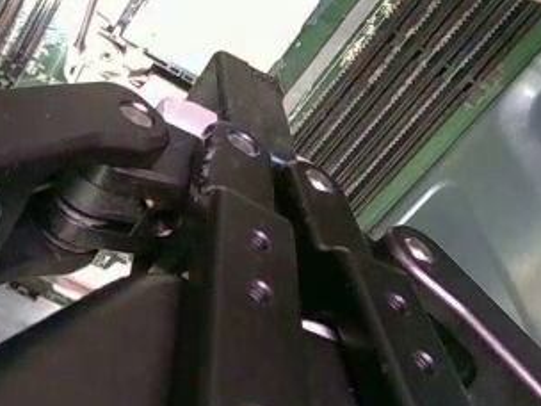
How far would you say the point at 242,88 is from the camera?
0.505 ft

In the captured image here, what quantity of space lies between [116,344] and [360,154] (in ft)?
0.581

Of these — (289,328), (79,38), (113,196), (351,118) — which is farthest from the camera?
(351,118)

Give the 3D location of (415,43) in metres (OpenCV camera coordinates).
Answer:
(0.044, -0.049, 0.220)

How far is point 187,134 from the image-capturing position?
0.432 feet

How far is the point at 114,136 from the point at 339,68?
0.442 feet

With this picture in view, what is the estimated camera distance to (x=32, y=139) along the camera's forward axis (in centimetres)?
9.3

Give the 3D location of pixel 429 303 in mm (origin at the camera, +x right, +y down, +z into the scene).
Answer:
(26, 16, 121)

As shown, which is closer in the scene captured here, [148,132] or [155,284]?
[155,284]

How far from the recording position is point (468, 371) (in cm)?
11.6

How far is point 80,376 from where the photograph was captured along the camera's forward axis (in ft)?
0.231

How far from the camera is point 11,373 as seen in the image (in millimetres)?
66

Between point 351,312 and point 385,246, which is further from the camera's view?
point 385,246

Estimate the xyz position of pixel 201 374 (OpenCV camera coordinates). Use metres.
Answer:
(-0.007, 0.017, 0.071)

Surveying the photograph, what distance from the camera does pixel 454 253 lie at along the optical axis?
22.3 cm

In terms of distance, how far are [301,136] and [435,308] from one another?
126 mm

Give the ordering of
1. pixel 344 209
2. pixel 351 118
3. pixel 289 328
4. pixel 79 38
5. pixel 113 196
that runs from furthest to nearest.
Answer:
pixel 351 118 → pixel 79 38 → pixel 344 209 → pixel 113 196 → pixel 289 328

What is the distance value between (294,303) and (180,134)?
0.169ft

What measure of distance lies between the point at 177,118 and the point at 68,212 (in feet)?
0.115

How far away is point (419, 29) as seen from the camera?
22.0cm

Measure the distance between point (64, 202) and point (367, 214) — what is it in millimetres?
165

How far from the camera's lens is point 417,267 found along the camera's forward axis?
0.123 m
